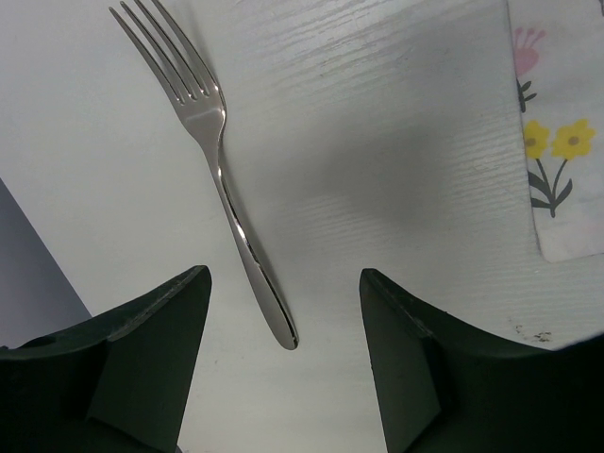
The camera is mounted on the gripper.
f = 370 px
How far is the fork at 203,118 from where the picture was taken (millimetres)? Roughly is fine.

173 mm

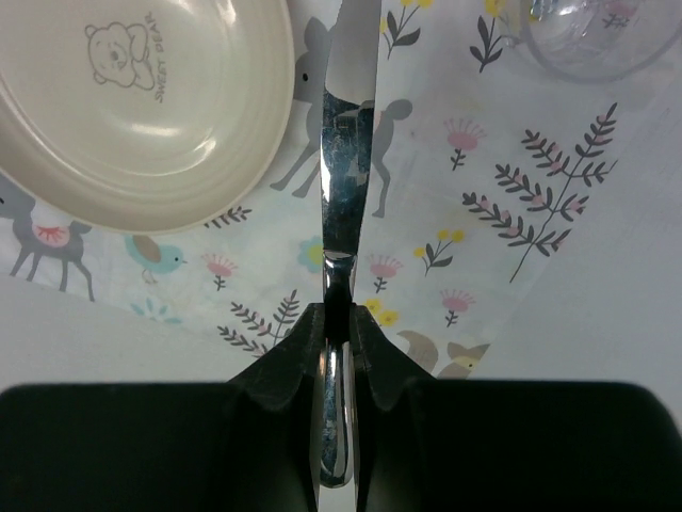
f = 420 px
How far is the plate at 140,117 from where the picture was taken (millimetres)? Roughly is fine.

250 mm

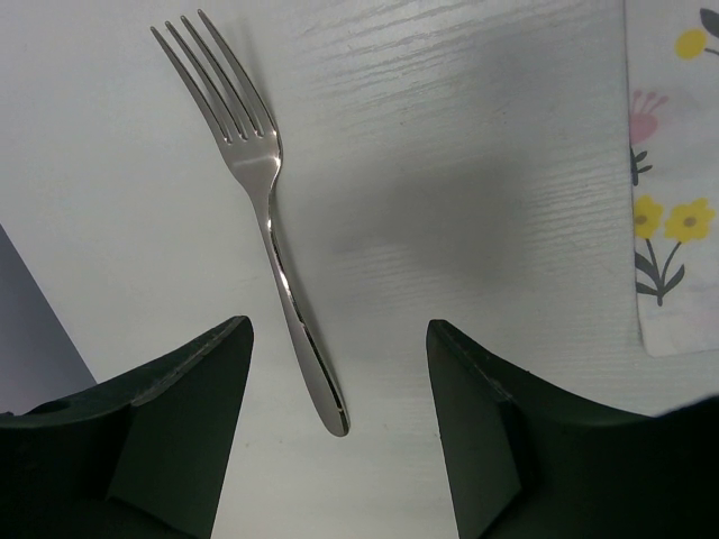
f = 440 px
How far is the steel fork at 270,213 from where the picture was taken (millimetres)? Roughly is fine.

179 mm

